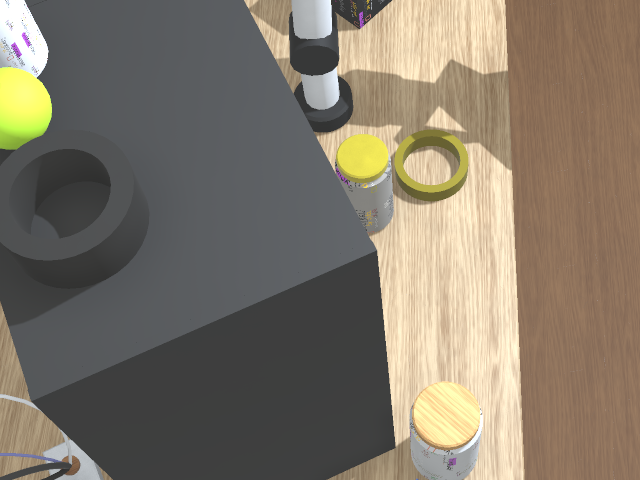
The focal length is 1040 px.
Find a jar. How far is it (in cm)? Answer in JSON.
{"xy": [445, 431], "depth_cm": 108.4}
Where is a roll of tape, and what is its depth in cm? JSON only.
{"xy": [438, 141], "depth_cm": 140.4}
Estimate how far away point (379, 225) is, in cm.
134.6
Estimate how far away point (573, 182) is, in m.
2.14
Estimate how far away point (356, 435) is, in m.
1.13
